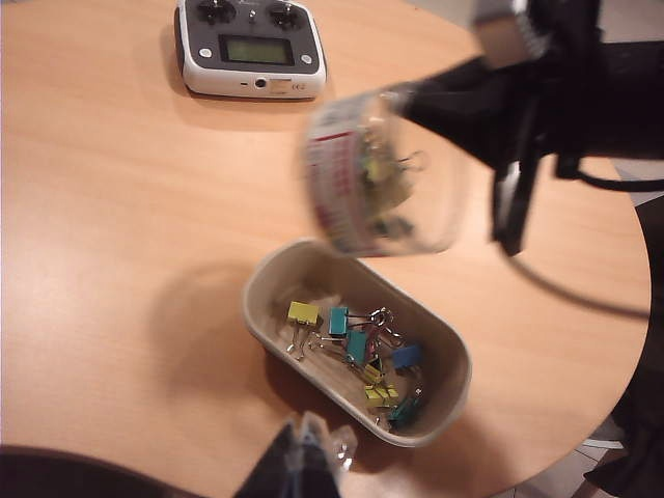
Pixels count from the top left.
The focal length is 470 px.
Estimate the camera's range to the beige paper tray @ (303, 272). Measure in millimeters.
421

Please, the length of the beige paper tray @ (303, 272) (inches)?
7.4

